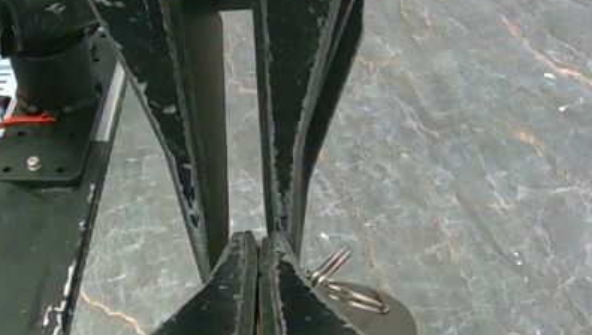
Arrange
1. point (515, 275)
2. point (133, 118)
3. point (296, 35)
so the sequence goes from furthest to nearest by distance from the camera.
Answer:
point (133, 118) > point (515, 275) > point (296, 35)

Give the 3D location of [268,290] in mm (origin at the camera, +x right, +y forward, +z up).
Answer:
(-5, 107, -20)

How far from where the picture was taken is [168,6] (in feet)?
0.423

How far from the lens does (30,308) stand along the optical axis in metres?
0.394

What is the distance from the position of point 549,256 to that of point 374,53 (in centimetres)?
25.7

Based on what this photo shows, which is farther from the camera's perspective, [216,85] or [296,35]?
[216,85]

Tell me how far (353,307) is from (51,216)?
22.0 cm

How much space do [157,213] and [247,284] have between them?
36.0 centimetres

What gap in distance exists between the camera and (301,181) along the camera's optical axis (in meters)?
0.149

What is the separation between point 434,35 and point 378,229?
26.3cm

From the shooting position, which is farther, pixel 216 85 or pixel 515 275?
pixel 515 275

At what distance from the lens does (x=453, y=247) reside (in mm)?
448

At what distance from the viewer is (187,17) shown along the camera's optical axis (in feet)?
0.447

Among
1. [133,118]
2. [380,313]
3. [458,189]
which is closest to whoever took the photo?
[380,313]

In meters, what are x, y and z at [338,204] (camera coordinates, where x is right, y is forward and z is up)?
(0.030, 0.472, -0.027)

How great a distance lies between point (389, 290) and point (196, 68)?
0.306m

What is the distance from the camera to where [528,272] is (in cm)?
43.5

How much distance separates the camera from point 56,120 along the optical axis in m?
0.509

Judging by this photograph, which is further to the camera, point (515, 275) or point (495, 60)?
point (495, 60)

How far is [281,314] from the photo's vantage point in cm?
9.6

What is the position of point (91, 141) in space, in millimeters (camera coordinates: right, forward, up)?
(-160, 501, 20)

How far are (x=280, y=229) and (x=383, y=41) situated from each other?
0.506 meters

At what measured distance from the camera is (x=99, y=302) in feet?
1.321
